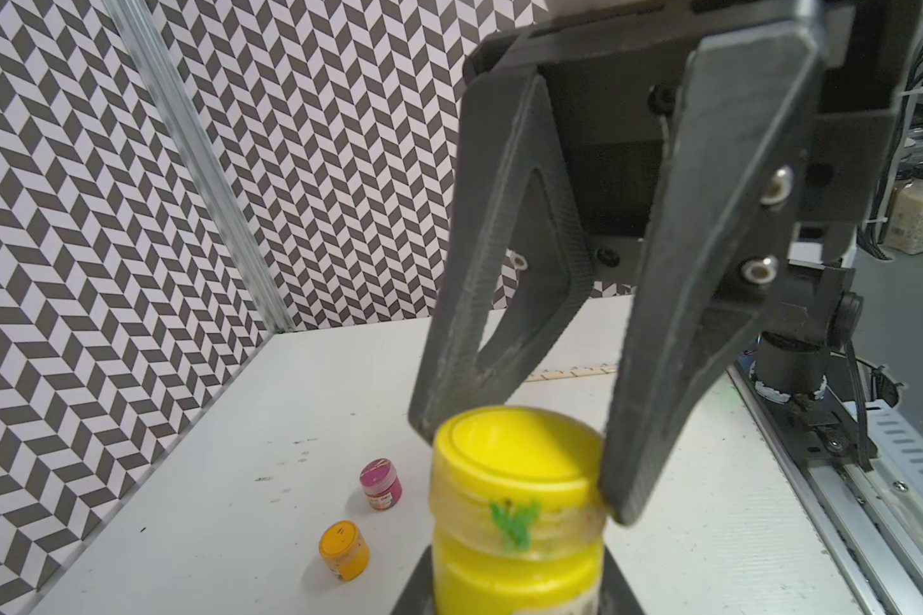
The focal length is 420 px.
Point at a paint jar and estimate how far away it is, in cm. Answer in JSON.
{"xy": [515, 501], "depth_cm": 6.8}
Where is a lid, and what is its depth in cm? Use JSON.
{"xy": [340, 536], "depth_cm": 37.2}
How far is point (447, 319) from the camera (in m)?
0.091
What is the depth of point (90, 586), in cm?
42.4
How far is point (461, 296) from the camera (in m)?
0.091
